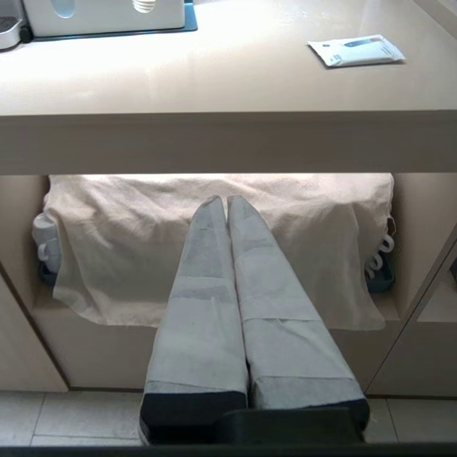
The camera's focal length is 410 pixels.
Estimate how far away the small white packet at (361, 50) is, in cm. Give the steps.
Physical size ~ 12.8 cm
Edge pixels: (316, 54), (397, 47)
Apparent size = sqrt((397 - 316)**2 + (54 - 47)**2) = 81 px
Distance = focal length * physical size / apparent size = 410 * 12.8 / 81 = 64.8 cm
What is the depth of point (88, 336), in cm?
97.1
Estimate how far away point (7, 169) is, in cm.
62.6
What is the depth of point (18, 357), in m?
1.04
